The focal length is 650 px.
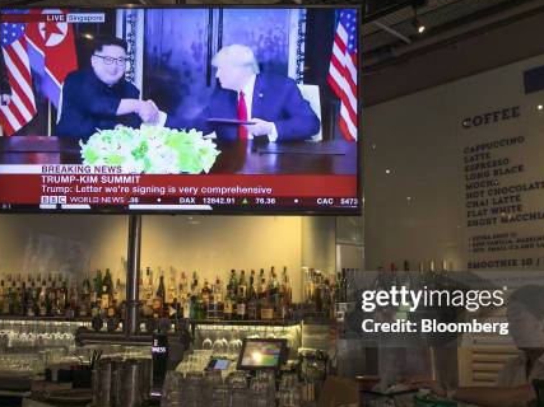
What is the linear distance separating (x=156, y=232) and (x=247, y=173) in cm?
260

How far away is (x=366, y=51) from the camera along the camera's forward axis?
4.59 m

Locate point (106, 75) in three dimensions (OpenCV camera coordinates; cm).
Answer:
(-67, -52, 266)

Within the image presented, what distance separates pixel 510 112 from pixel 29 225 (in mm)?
3977

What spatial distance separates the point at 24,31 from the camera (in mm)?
2741

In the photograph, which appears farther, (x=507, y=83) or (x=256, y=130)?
(x=507, y=83)

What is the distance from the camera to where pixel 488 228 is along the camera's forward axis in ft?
12.5

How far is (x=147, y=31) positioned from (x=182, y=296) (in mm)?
2481

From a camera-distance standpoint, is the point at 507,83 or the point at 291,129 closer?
the point at 291,129

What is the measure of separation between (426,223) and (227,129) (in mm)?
1984

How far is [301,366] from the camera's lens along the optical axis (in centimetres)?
278

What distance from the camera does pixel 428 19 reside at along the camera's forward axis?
166 inches

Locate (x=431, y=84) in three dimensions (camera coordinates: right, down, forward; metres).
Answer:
(1.04, -0.77, 4.24)

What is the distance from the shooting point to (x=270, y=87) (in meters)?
2.58

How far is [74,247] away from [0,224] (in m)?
0.87

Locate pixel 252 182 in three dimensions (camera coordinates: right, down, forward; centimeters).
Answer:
(-7, -8, 251)

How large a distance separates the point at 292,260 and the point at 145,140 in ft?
6.98

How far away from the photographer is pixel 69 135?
2.63m

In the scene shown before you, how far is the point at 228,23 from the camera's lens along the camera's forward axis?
8.69ft

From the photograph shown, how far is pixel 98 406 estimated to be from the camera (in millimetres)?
2295
